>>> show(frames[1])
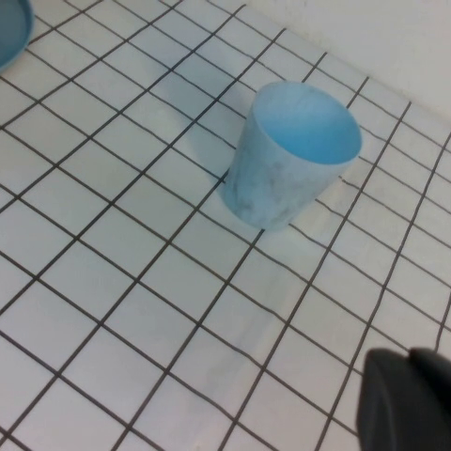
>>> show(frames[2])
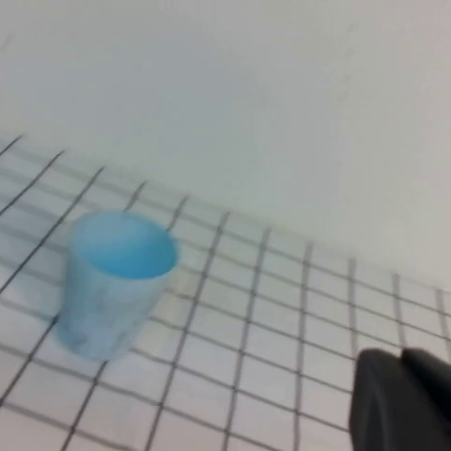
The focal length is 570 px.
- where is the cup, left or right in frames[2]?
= left
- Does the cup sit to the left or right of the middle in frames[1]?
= right
